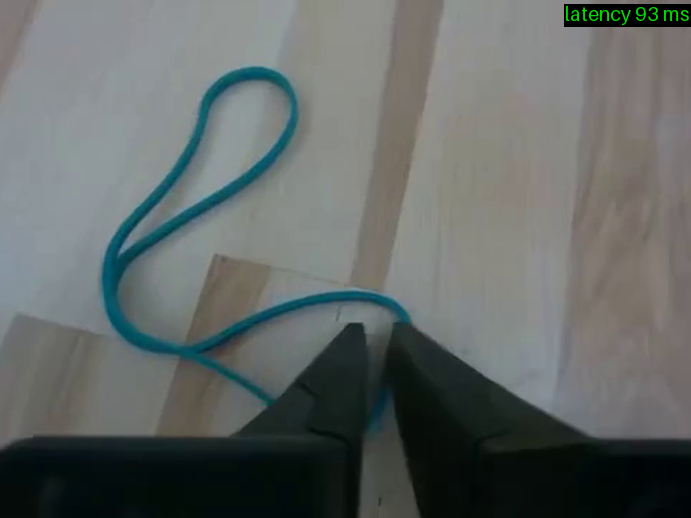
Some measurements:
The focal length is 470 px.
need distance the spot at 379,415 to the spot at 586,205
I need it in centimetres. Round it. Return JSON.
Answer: {"answer_cm": 5}
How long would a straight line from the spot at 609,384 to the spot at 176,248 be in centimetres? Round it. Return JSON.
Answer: {"answer_cm": 8}
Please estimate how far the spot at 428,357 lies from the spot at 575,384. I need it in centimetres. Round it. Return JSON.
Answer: {"answer_cm": 3}
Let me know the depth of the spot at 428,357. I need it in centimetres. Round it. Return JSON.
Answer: {"answer_cm": 8}
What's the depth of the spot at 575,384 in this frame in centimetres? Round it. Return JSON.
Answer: {"answer_cm": 8}
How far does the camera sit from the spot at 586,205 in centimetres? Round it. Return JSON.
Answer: {"answer_cm": 9}
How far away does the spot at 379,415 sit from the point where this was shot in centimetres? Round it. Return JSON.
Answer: {"answer_cm": 8}
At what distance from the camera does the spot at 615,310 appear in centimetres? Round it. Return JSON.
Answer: {"answer_cm": 8}
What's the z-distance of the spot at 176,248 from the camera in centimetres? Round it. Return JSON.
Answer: {"answer_cm": 9}
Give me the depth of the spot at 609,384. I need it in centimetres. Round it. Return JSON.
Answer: {"answer_cm": 8}
